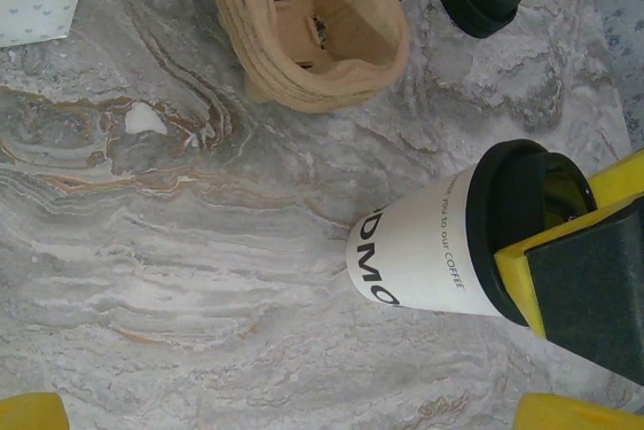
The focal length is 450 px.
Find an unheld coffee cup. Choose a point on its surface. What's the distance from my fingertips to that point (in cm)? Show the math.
Where the fingertips would meet: at (289, 418), depth ≈ 9.3 cm
Unheld coffee cup: at (421, 253), depth ≈ 22.8 cm
Forward = object depth − fingertip depth = 22.8 − 9.3 = 13.5 cm
Right of the fingertips ≈ 6.9 cm
Down from the fingertips ≈ -3.3 cm
Straight-line distance = √(forward² + right² + down²) = √(13.5² + 6.9² + (-3.3)²) = 15.5 cm
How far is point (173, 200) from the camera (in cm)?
24.0
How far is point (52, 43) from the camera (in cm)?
21.9
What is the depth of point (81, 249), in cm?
21.3
